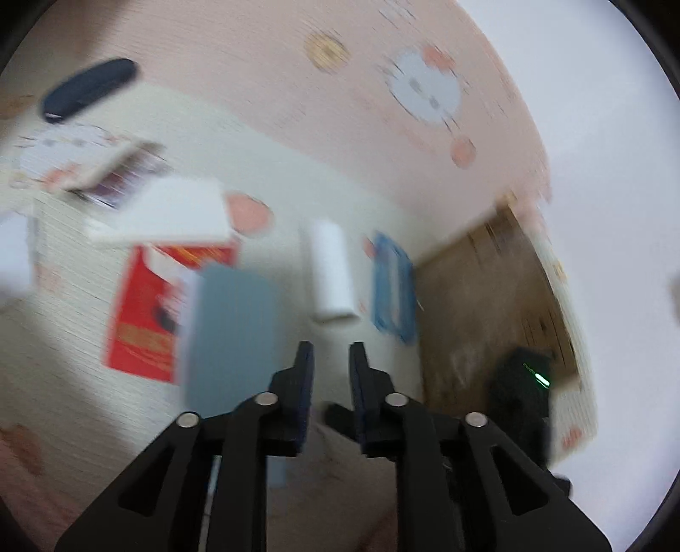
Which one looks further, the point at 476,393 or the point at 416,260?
the point at 416,260

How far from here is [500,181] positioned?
1.737ft

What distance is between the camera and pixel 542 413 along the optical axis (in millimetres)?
105

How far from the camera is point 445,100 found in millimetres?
371

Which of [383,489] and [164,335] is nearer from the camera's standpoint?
[164,335]

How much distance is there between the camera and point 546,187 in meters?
0.538

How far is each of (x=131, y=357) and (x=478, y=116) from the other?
64.7cm

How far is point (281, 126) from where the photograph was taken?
314mm

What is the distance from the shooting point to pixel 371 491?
0.193 m

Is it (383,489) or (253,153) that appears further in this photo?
(253,153)

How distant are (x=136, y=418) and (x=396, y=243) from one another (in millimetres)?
409

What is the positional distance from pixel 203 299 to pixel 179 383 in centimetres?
6.9

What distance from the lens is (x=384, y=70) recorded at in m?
0.300

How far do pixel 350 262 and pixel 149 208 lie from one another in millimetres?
234

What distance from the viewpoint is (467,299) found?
29.7 cm

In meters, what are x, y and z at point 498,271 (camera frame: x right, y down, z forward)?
(0.193, -0.014, 0.271)

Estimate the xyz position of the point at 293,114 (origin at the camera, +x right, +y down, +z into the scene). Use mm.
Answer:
(-60, -235, 306)

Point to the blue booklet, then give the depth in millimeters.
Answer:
[232,336], 190 millimeters
